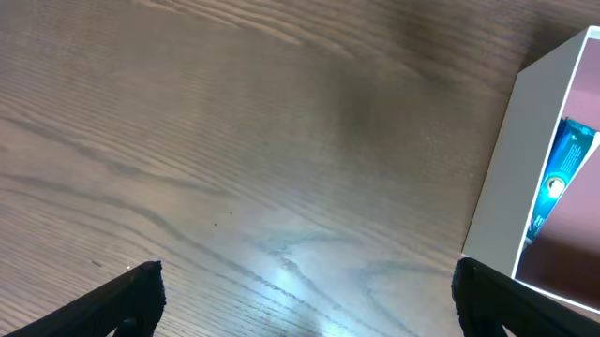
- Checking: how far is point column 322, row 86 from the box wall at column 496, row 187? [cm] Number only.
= 19.5
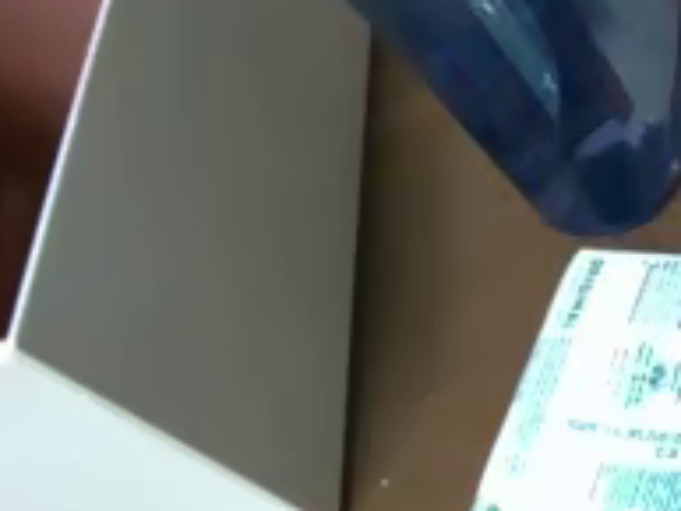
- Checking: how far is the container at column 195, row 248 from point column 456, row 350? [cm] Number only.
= 6.6
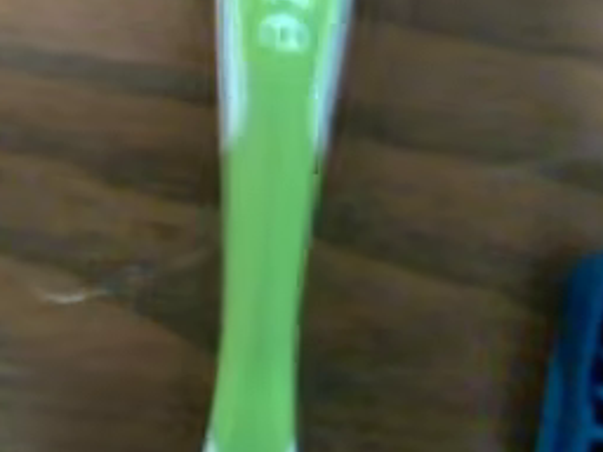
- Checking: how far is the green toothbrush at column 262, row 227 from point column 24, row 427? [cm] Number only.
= 4.1
